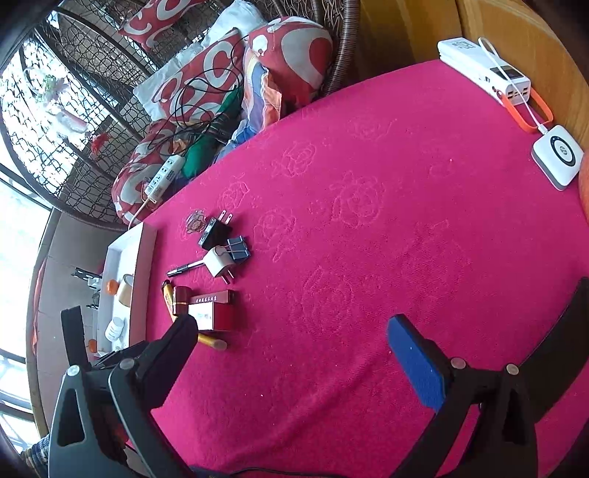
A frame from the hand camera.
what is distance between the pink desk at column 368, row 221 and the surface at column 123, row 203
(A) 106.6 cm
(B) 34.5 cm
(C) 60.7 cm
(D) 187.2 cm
C
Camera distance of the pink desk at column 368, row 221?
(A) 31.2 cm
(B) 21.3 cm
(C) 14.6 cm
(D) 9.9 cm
B
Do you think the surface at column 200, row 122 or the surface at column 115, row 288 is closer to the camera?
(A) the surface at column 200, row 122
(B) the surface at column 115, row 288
B
